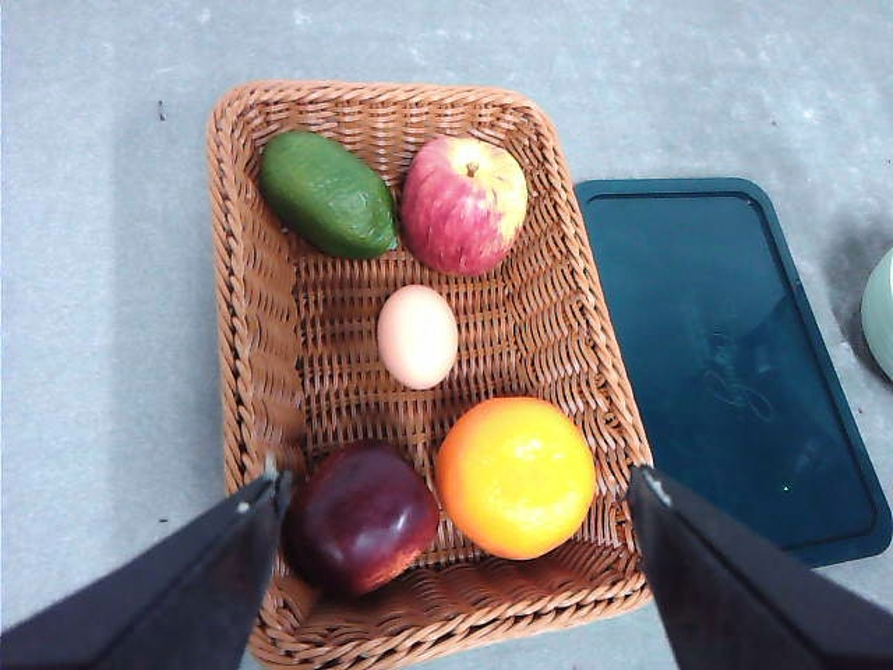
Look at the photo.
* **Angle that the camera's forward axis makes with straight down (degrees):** 25 degrees
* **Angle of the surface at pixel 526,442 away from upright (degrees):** 80 degrees
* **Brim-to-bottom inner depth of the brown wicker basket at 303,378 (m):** 0.06 m
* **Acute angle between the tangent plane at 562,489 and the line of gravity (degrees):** 78 degrees
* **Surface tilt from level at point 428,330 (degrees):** 4 degrees
